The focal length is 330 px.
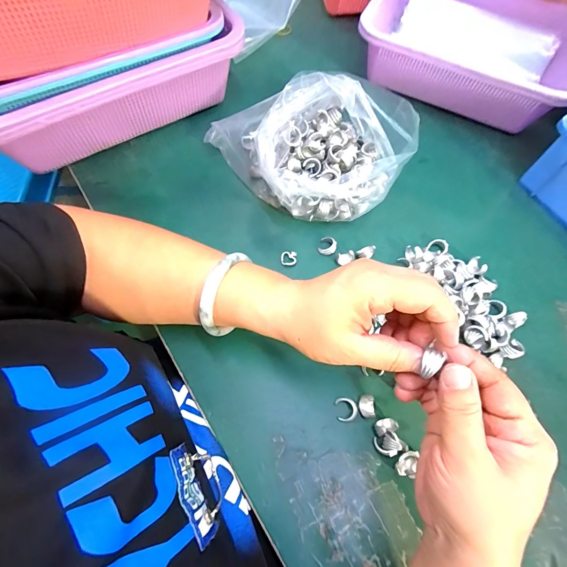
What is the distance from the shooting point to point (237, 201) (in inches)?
14.84

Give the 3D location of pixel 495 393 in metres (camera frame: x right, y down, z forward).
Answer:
(0.123, 0.064, 0.192)

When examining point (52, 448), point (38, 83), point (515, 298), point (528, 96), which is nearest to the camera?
point (52, 448)

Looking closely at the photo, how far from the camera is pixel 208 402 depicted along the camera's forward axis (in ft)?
0.951

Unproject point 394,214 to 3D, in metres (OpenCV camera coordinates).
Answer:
(0.124, -0.077, 0.372)

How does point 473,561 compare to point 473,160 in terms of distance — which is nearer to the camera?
point 473,561

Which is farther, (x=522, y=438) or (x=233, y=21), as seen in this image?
(x=233, y=21)

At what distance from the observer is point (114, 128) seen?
0.363 metres

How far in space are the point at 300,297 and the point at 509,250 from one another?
286 mm

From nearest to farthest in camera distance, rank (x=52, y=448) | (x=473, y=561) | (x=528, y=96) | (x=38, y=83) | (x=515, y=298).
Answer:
1. (x=52, y=448)
2. (x=473, y=561)
3. (x=38, y=83)
4. (x=515, y=298)
5. (x=528, y=96)

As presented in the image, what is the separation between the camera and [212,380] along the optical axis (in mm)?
298

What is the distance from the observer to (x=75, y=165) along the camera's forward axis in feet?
1.249

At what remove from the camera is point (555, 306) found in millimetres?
340

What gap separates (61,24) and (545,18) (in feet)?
1.952

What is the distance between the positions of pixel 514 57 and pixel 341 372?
51.0 centimetres

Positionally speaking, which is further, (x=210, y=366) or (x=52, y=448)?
(x=210, y=366)

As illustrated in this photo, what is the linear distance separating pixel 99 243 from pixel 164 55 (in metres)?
0.212

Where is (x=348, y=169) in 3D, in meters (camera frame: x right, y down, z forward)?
(0.069, -0.121, 0.352)

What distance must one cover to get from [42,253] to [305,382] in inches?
8.97

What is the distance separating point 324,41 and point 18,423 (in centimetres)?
61.6

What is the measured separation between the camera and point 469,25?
48.0 cm

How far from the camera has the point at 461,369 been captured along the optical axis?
192 millimetres

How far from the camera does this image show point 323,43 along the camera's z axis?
52.8cm
